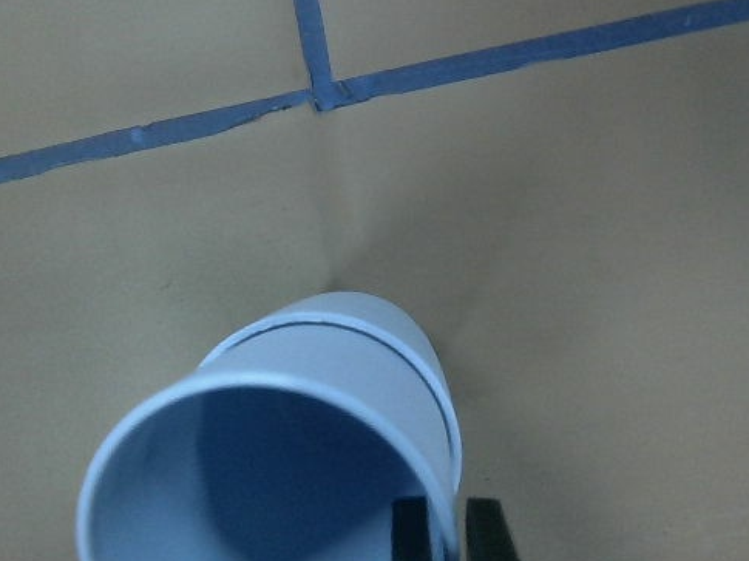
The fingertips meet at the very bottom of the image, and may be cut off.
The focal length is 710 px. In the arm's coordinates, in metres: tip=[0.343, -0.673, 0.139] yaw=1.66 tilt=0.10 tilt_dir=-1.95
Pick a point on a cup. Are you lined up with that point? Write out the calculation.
Cup: at (244, 489)
Spot straight below the gripper: (453, 434)
Gap right in the image ≈ -0.060 m
Gap up in the image ≈ -0.003 m
Image right, in the arm's axes = (cos(yaw), sin(yaw)) = (cos(1.66), sin(1.66)) = (-0.089, 0.996)
Image up, in the arm's axes = (-sin(yaw), cos(yaw)) = (-0.996, -0.089)
Move = gap right · image right + gap up · image up = -0.060 · (-0.089, 0.996) + (-0.003) · (-0.996, -0.089) = (0.008, -0.059) m
Target = tip + move = (0.343, -0.673) + (0.008, -0.059) = (0.351, -0.732) m
Distance to move = √(0.008² + (-0.059)²) = 0.060 m
Lined up (within 0.02 m)? 0.060 ≥ 0.02, so no
